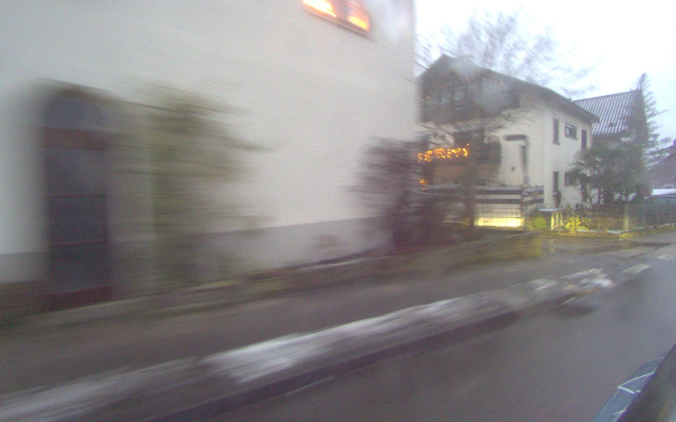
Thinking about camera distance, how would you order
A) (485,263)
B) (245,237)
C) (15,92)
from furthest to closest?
1. (485,263)
2. (245,237)
3. (15,92)

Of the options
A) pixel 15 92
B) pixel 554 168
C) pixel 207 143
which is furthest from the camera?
pixel 554 168

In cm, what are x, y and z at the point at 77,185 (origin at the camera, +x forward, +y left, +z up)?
(442, 314, 30)

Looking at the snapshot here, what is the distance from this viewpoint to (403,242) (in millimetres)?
8193

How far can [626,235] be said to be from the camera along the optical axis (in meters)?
14.9

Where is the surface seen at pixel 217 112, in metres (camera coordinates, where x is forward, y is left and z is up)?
(4.83, 1.58, 1.25)

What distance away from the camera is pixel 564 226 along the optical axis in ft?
57.5

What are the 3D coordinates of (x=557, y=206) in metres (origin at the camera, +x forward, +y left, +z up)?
(18.45, -10.82, 0.24)

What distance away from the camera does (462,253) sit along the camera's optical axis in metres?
8.25

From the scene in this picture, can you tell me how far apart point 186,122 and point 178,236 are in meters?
1.44

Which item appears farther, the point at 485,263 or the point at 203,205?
the point at 485,263

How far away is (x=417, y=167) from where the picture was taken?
9136 mm

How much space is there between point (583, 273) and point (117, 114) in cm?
888

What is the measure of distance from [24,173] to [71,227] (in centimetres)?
74

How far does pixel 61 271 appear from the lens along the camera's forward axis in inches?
169

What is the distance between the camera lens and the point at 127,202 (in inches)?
187

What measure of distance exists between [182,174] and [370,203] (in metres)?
4.05

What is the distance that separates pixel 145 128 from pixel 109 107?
45cm

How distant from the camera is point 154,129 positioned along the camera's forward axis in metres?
4.69

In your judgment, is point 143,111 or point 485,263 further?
point 485,263

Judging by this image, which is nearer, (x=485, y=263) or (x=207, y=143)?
(x=207, y=143)

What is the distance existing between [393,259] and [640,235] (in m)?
14.0

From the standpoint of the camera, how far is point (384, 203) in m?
8.30
